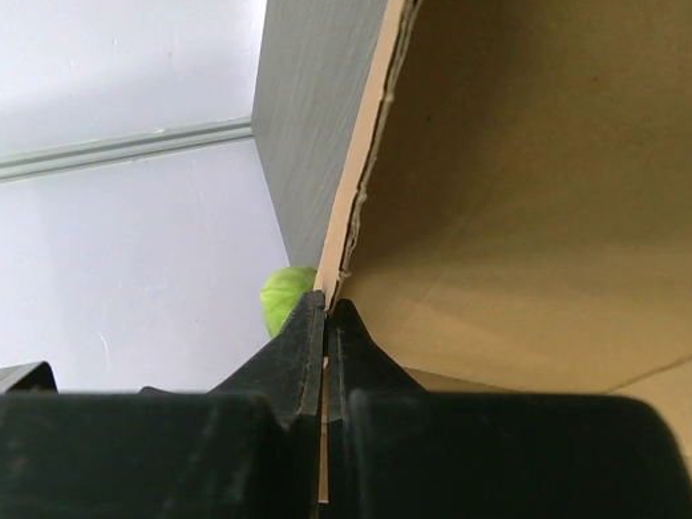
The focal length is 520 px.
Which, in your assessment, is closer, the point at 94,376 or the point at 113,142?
the point at 94,376

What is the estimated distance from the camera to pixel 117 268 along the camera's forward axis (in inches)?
31.47

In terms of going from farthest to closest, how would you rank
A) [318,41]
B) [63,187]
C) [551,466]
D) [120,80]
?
[63,187] > [120,80] > [318,41] > [551,466]

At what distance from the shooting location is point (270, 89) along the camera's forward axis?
0.654 meters

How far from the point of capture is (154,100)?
0.748 m

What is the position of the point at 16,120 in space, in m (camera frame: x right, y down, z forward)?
(-0.452, -0.191, 0.693)

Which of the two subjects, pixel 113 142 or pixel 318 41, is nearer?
pixel 318 41

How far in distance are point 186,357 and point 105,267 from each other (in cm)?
18.8

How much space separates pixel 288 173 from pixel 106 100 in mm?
288

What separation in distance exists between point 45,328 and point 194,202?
0.291 m

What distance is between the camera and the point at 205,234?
84.4 cm

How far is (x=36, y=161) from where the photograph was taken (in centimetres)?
78.3

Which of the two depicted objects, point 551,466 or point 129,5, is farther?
point 129,5

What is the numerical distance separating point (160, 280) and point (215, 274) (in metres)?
0.086

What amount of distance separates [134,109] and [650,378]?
2.451ft

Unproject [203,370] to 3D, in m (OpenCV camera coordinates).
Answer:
(-0.218, 0.171, 0.798)

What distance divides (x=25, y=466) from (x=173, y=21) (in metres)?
0.672

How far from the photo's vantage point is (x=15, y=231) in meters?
0.773

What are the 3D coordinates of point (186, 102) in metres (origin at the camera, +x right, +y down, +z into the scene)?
(-0.243, -0.239, 0.781)

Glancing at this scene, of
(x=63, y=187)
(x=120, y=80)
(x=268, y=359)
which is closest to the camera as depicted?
(x=268, y=359)

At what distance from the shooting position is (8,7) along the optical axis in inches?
20.09

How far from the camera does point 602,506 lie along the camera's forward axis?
3.1 centimetres

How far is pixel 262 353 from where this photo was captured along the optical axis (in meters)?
0.099
